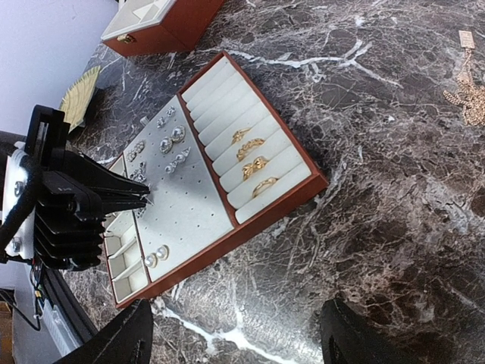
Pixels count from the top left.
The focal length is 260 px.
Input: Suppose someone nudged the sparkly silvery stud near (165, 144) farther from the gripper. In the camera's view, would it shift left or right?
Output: left
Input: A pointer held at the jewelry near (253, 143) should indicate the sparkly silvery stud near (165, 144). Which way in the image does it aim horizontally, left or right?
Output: left
